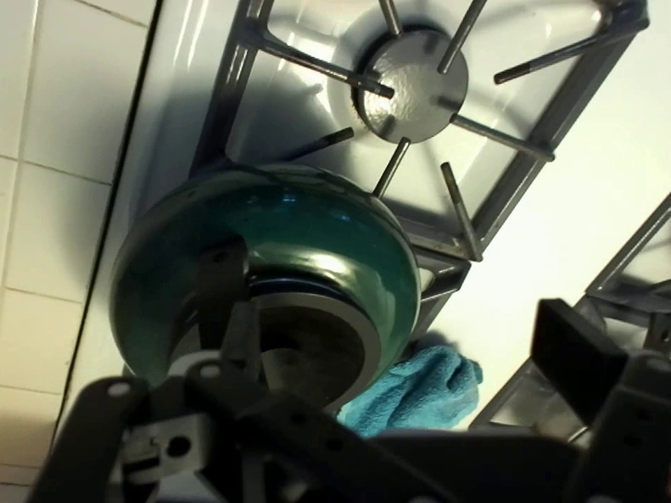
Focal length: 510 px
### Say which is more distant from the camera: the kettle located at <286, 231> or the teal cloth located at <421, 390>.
The teal cloth

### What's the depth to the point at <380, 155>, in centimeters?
About 39.4 cm

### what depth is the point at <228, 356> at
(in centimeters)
About 12.2 cm

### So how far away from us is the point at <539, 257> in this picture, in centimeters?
About 47.6 cm

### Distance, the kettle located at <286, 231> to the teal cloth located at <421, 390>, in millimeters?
About 265 mm

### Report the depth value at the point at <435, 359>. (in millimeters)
About 487 mm

